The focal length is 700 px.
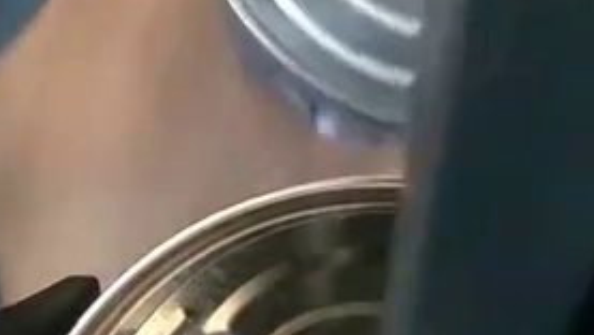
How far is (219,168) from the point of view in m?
0.12

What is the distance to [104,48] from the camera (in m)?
0.13

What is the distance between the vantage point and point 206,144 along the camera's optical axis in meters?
0.12

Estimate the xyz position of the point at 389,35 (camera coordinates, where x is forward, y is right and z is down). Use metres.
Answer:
(0.097, 0.013, -0.018)

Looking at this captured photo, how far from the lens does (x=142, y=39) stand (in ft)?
0.42

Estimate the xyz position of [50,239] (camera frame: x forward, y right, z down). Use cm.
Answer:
(12.2, -4.3, 1.3)

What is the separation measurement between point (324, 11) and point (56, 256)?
0.210 ft

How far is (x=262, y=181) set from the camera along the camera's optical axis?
0.12 metres

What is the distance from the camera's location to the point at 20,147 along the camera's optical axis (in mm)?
124

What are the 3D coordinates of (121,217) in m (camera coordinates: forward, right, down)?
(0.123, -0.031, 0.009)

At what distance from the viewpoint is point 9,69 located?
12.7 cm

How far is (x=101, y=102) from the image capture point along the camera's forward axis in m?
0.13

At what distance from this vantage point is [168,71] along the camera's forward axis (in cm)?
12.7
